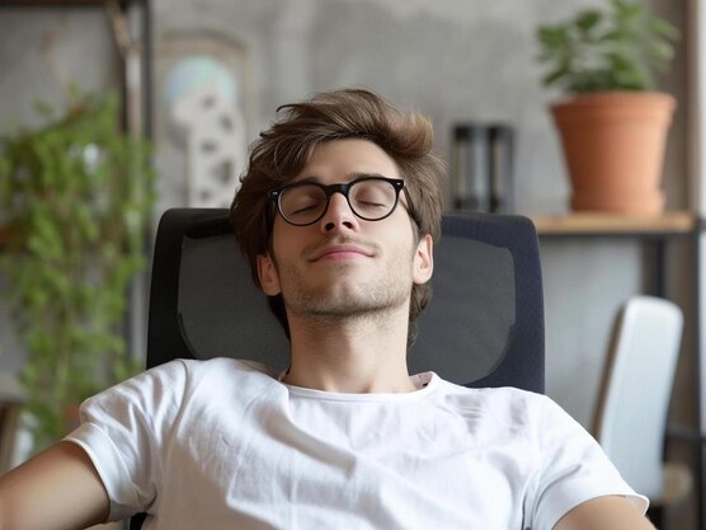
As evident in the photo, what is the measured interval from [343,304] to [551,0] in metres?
1.82

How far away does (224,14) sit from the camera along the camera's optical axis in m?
3.11

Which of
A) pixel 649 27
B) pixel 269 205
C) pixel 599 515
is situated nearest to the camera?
pixel 599 515

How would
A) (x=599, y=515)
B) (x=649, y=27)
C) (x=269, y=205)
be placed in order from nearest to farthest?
1. (x=599, y=515)
2. (x=269, y=205)
3. (x=649, y=27)

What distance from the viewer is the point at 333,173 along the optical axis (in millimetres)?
1512

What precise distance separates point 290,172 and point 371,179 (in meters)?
0.10

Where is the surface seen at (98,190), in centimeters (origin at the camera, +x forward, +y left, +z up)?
(285, 58, 17)

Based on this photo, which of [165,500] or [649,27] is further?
[649,27]

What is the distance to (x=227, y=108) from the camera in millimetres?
3042

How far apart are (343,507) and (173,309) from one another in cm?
41

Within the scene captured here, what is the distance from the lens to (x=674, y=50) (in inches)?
121

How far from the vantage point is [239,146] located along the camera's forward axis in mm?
3050

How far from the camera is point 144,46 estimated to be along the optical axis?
9.95 feet

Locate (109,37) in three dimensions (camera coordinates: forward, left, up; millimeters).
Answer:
(3100, 606, 567)

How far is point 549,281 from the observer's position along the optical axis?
3.10m

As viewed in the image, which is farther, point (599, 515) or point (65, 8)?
point (65, 8)

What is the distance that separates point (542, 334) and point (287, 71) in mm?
1628

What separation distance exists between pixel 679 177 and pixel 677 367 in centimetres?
47

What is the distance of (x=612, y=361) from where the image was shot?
2.47 m

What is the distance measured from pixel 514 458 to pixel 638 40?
1.80 metres

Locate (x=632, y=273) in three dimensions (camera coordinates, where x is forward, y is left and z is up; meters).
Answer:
(3.09, -0.70, -0.02)

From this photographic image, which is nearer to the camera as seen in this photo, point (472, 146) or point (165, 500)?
point (165, 500)

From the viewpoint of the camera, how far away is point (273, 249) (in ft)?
5.08
